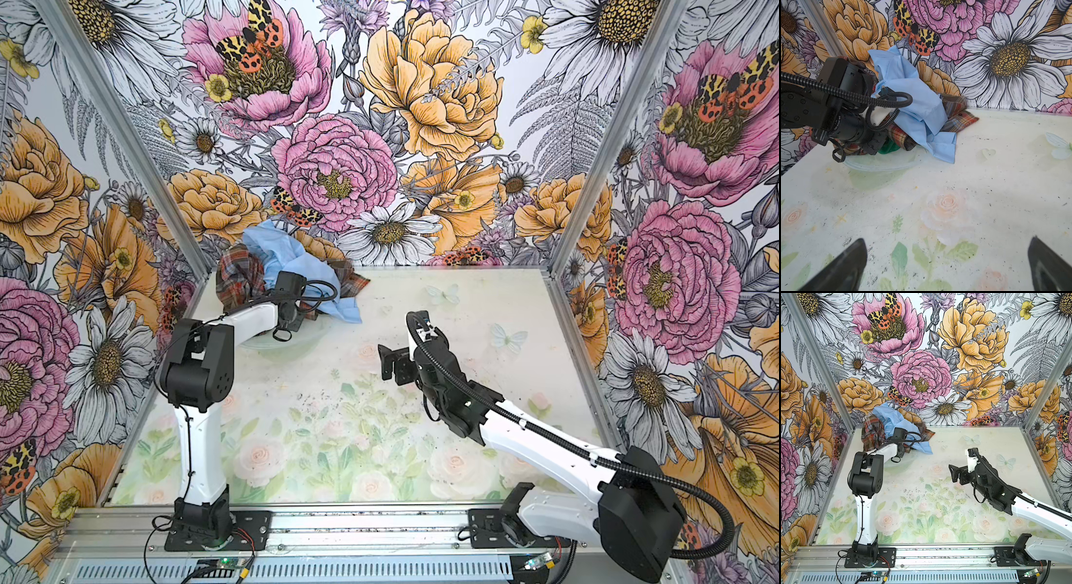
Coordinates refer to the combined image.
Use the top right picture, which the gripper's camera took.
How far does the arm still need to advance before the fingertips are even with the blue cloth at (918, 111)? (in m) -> 0.37 m
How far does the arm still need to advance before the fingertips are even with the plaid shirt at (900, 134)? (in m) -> 0.34 m
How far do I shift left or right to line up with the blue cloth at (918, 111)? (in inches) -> left: 3 in
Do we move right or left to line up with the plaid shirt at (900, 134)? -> left
